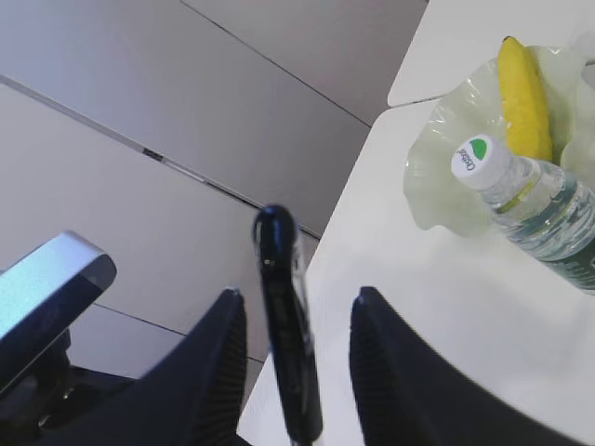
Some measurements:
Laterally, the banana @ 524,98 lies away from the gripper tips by 23.8 cm right.
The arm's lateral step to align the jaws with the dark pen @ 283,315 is 0.3 cm left.
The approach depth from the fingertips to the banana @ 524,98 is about 35.9 cm.
